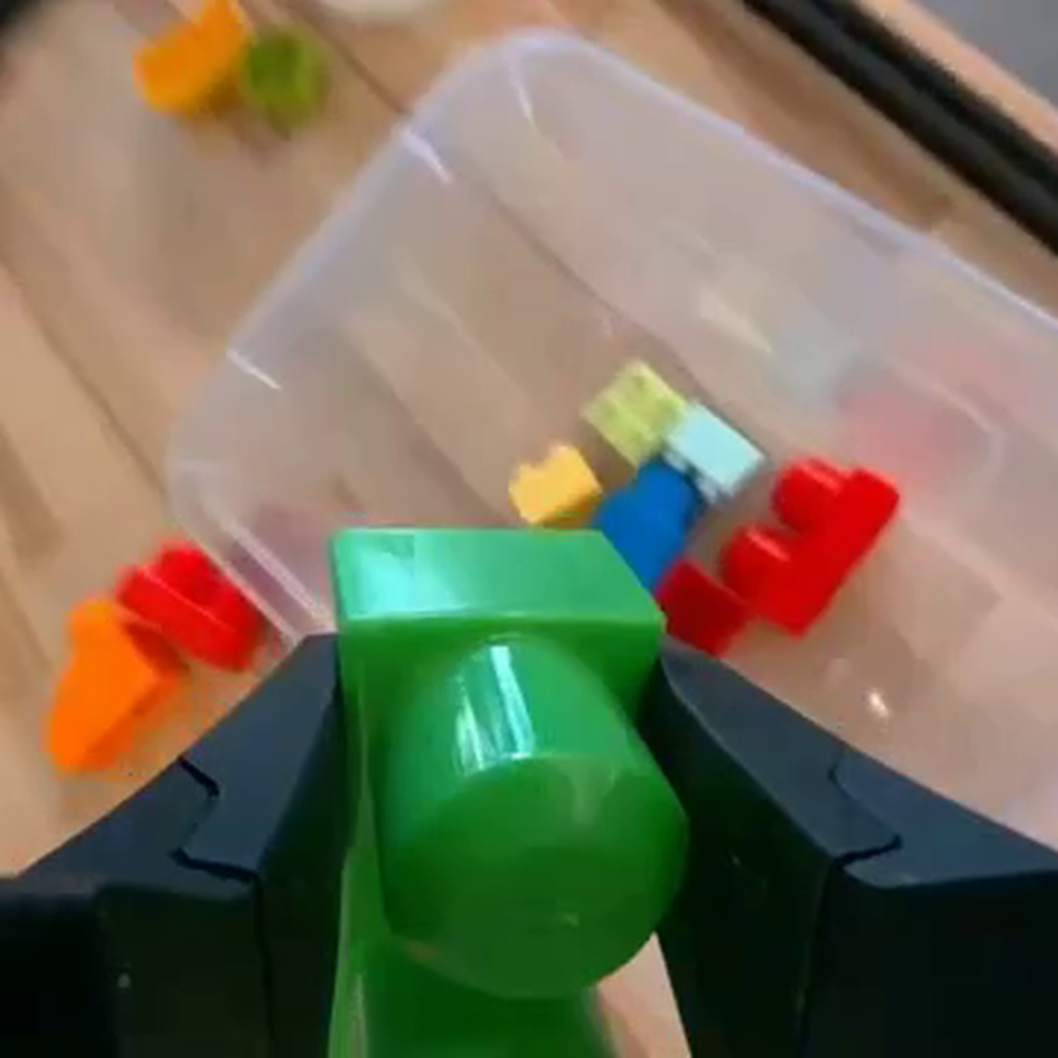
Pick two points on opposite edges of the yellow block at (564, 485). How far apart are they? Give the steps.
Real size ≈ 3.1 cm
Opposite edges: (522, 513), (589, 470)
Apparent size = √((589 − 522)² + (513 − 470)²) = 80 px
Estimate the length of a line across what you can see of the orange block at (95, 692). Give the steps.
Real size ≈ 7.1 cm
Opposite edges: (50, 755), (142, 629)
Apparent size = √((142 − 50)² + (755 − 629)²) = 156 px
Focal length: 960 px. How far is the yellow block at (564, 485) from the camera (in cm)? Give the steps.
Distance from the camera = focal length × real size / apparent size = 960 × 3.1 / 80 = 37.2 cm
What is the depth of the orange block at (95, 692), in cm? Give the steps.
Distance from the camera = focal length × real size / apparent size = 960 × 7.1 / 156 = 43.7 cm
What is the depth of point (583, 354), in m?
0.418
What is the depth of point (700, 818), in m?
0.080
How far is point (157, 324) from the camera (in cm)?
49.4
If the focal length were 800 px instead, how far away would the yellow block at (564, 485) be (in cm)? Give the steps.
Distance from the camera = focal length × real size / apparent size = 800 × 3.1 / 80 = 31.0 cm
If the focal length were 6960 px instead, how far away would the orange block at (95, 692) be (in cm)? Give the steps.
Distance from the camera = focal length × real size / apparent size = 6960 × 7.1 / 156 = 316.8 cm
